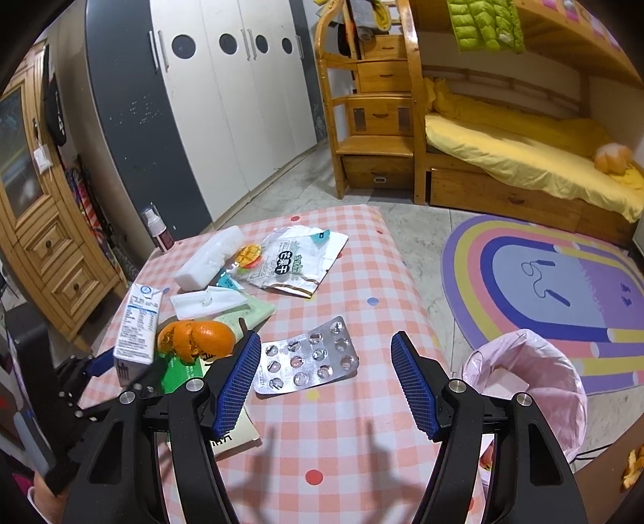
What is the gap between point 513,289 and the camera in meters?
0.703

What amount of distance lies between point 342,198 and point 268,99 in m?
0.995

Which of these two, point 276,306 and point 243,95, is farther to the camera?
point 243,95

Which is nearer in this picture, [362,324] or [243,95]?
[362,324]

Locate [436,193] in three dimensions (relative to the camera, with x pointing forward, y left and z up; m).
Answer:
(1.108, -0.552, 0.401)

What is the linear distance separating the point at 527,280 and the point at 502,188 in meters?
0.496

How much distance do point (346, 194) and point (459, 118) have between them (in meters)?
1.132

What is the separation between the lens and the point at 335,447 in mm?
150

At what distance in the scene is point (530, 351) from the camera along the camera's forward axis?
1.004 feet

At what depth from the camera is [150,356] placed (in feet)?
0.565

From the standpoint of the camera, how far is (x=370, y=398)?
0.579 feet

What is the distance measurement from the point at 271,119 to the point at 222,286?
5.686 feet

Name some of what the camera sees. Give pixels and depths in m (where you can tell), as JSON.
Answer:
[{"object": "bunk bed", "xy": [503, 133], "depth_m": 1.101}, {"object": "wardrobe", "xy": [225, 100], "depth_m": 1.119}, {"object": "pill sheet", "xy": [308, 360], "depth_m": 0.210}, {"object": "small table", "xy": [362, 423], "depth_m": 0.162}, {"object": "striped rug", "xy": [555, 282]}, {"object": "pink-lined bin", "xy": [531, 387]}]

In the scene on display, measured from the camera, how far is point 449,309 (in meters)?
0.711

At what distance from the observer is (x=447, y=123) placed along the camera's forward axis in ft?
3.567

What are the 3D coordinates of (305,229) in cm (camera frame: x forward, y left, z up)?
(36.2, 3.0, 6.6)

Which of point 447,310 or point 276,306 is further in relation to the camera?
point 447,310

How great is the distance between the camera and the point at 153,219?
37.0 centimetres
